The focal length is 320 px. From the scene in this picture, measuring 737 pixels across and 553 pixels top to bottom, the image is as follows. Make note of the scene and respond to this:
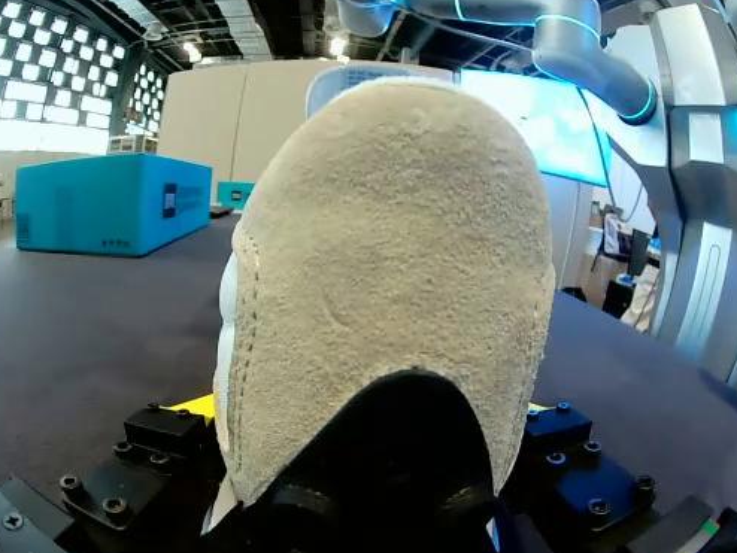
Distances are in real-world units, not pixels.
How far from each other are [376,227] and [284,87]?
2.519 m

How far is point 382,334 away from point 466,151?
41 millimetres

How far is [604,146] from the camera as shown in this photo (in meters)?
1.421

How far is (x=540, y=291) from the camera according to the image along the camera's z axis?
0.216 ft

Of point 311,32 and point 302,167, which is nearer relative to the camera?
point 302,167

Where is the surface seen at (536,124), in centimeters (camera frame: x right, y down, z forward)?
(103.9, -92.9, 158.1)

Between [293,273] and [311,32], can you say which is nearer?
[293,273]

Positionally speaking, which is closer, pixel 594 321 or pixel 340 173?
pixel 340 173

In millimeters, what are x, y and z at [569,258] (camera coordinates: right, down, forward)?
(1766, -151, 2373)

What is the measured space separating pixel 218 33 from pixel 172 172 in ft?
17.754

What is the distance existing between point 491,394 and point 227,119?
2642 mm

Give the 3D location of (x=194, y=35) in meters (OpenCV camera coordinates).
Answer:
(-2.897, -4.077, 3.529)

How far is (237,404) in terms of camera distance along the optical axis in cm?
6.0

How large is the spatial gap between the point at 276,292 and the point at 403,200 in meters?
0.031

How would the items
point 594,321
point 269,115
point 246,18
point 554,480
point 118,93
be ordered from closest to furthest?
1. point 554,480
2. point 594,321
3. point 269,115
4. point 246,18
5. point 118,93

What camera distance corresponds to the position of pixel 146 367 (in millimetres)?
144

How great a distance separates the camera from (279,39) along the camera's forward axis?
4034 millimetres

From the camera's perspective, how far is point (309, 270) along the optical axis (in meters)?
0.061

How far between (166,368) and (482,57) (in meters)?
5.143

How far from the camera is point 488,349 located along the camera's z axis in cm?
6.3

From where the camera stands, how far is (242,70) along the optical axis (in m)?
1.986

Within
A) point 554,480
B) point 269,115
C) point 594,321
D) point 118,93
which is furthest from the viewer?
point 118,93

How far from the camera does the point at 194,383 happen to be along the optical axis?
0.143m
